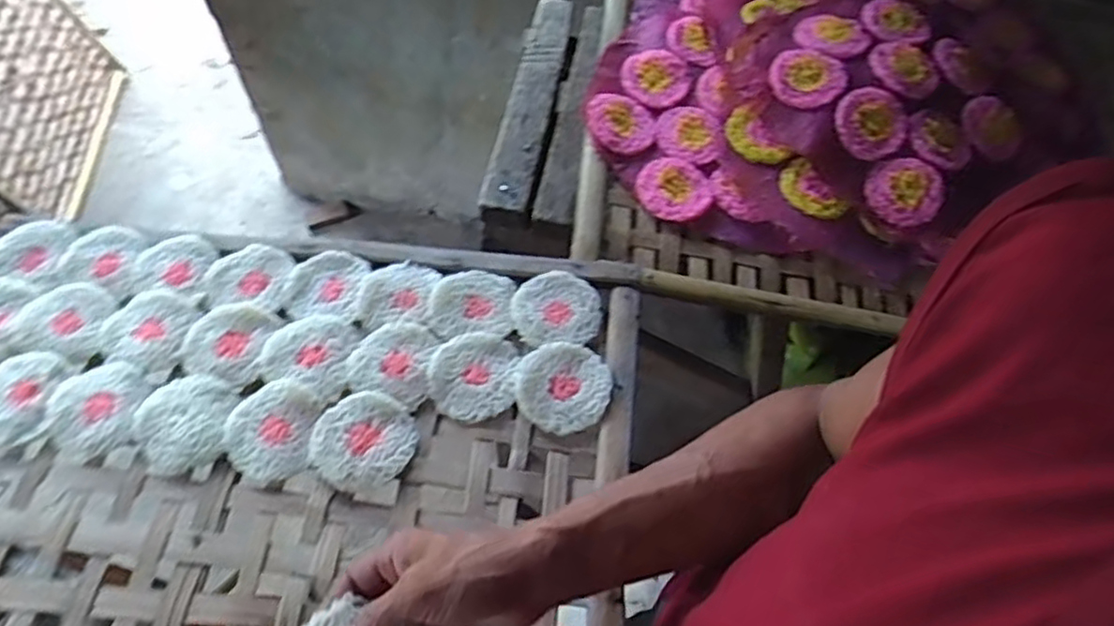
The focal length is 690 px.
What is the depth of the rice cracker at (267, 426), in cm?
54.1
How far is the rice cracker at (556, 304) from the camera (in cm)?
61.1
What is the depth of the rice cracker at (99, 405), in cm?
55.3
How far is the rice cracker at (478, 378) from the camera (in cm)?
57.6
